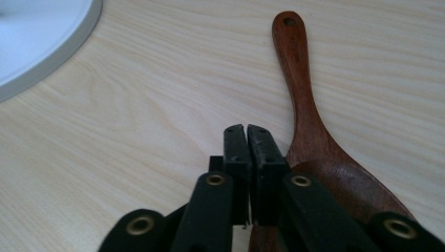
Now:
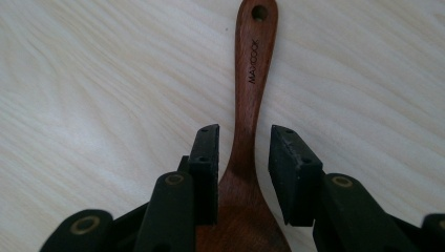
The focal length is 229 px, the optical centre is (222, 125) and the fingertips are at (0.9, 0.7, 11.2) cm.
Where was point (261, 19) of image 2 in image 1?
[292, 23]
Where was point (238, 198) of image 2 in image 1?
[316, 152]
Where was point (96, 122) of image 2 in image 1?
[161, 122]
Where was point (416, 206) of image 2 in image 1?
out of view
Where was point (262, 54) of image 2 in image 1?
[300, 46]
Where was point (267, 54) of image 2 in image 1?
[304, 45]
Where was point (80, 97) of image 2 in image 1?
[147, 105]
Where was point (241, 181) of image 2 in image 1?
[314, 135]
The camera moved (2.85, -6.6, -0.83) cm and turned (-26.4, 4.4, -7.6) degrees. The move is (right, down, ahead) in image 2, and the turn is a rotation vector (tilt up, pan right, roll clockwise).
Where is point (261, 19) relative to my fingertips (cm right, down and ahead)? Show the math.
In image 1: (292, 23)
Lens distortion: small
Corrected for the turn = (292, 23) rotated by (26.4, -4.4, 7.6) degrees = (323, -129)
Shift in y = -129 − 19 = -148 px
Pixels from centre = -129 − 125 = -254 px
Depth = (focal length × move down − pixels from centre × move ahead) / shift = (229 × (-6.6) − (-254) × (-0.83)) / (-148) = (-1511.4 − 210.82) / (-148) = -1722.22 / (-148) = 11.6 cm
Right of the camera = (x − centre x) × depth / focal length = (261 − 222) × 11.6 / 229 = 2.0 cm
Down from the camera = (y − centre y) × depth / focal length = (19 − 125) × 11.6 / 229 = -5.4 cm
Offset = (right, down, depth) − fingertips = (2.0, -5.4, 11.6) − (0.9, 0.7, 11.2) = (1.1, -6.1, 0.4) cm
Between the fingers? no
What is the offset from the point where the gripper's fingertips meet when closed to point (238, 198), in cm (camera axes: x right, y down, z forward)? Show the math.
In image 1: (316, 152)
Lens distortion: small
Corrected for the turn = (316, 152) rotated by (26.4, -4.4, 7.6) degrees = (302, 56)
Shift in y = 56 − 198 = -142 px
Pixels from centre = 56 − 125 = -69 px
Depth = (focal length × move down − pixels from centre × move ahead) / shift = (229 × (-6.6) − (-69) × (-0.83)) / (-142) = (-1511.4 − 57.27) / (-142) = -1568.67 / (-142) = 11.0 cm
Right of the camera = (x − centre x) × depth / focal length = (238 − 222) × 11.0 / 229 = 0.8 cm
Down from the camera = (y − centre y) × depth / focal length = (198 − 125) × 11.0 / 229 = 3.5 cm
Offset = (right, down, depth) − fingertips = (0.8, 3.5, 11.0) − (0.9, 0.7, 11.2) = (-0.1, 2.8, -0.2) cm
Between the fingers? no
